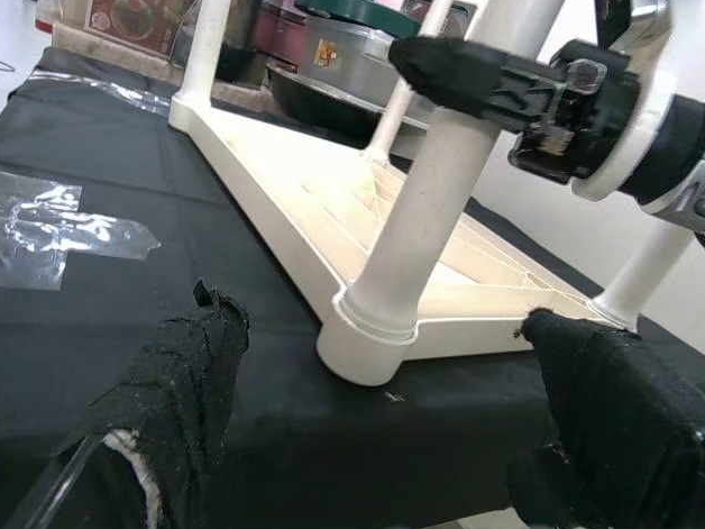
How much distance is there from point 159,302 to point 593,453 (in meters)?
0.251

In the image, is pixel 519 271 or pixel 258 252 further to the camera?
pixel 519 271

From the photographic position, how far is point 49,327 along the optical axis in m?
0.222

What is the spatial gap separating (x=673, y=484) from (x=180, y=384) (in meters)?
0.070

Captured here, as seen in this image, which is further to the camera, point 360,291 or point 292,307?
point 292,307

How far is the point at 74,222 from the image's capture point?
0.316 metres

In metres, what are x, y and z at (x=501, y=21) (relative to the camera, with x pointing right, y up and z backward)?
(0.066, 0.107, -0.199)

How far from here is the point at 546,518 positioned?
0.253 ft

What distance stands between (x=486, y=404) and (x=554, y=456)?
229mm

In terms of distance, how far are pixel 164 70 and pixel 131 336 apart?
1075mm

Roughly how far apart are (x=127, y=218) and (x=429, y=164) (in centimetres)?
24.7

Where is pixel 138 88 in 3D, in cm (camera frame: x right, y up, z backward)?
(-34.7, 28.6, -74.4)

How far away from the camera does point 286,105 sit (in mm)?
1064

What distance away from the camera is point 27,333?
0.699 feet

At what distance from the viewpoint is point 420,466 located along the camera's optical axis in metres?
0.270

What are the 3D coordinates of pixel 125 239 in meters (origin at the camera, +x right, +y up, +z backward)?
(-0.160, 0.017, -0.322)

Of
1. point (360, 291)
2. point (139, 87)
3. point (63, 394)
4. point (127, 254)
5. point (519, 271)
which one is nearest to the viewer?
point (63, 394)

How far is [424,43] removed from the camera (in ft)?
0.631

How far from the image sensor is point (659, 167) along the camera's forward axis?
0.709 feet

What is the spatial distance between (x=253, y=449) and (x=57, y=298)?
133mm

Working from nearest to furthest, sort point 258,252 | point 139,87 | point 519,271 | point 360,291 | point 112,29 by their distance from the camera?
point 360,291 → point 258,252 → point 519,271 → point 139,87 → point 112,29

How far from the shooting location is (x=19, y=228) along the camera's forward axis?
0.284 m
